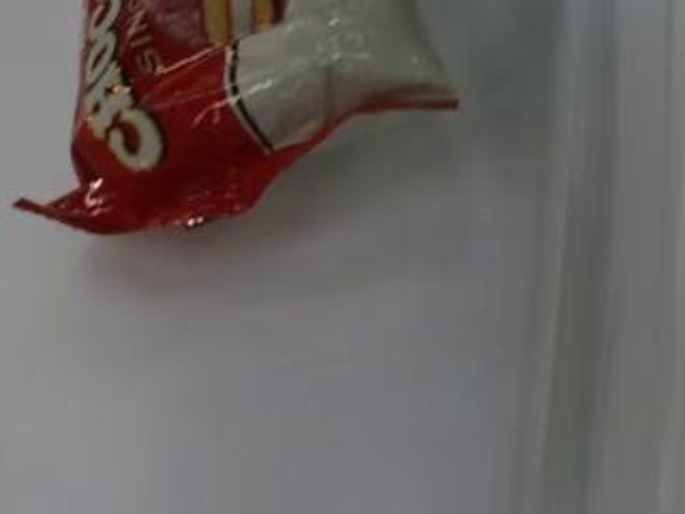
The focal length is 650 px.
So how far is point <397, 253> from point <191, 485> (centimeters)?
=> 11.2 cm
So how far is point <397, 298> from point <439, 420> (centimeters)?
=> 4.6 cm
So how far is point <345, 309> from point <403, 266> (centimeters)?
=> 2.7 cm
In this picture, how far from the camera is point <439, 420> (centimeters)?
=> 22.4 cm
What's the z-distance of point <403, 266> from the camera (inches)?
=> 9.5 in
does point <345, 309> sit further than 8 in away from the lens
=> yes
